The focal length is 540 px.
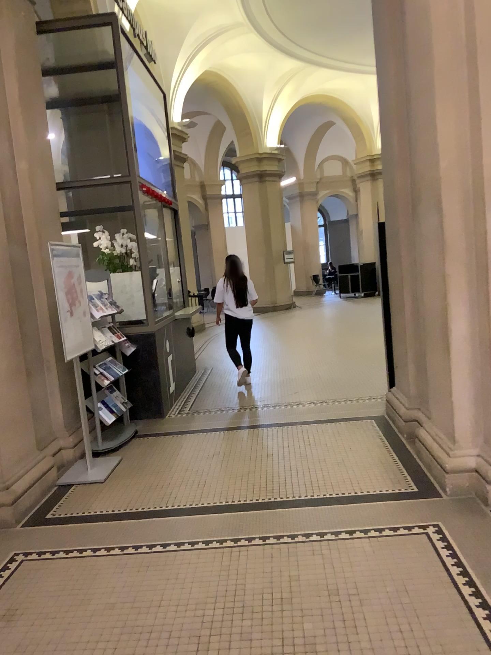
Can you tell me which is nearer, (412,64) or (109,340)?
(412,64)

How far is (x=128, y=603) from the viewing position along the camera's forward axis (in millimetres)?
2539

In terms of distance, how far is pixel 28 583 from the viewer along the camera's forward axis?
280cm

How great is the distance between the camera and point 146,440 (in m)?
4.93

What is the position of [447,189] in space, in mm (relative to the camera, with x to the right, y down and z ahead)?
(1202, -814, 3250)

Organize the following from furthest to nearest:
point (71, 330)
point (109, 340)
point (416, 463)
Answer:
point (109, 340)
point (71, 330)
point (416, 463)

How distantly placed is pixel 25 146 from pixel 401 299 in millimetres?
3303

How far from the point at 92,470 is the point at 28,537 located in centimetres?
101

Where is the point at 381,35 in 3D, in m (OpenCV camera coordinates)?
(1.10, -2.37, 4.46)

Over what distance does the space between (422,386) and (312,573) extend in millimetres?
1979

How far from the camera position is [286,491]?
3.60 metres

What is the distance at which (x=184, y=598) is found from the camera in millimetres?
2537

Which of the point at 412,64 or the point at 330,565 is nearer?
the point at 330,565

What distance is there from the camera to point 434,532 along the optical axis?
9.55 feet

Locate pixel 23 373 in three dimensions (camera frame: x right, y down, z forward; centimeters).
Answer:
(-165, 35, 401)

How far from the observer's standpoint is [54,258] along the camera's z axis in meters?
4.09

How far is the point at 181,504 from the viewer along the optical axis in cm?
357

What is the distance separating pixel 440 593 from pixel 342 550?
0.55m

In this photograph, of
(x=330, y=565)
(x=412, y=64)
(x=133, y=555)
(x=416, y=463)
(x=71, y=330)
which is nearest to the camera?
(x=330, y=565)

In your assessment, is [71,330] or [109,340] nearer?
[71,330]

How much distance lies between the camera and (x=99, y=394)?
184 inches

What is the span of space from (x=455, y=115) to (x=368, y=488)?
234 centimetres

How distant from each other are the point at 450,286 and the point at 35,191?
3239 mm
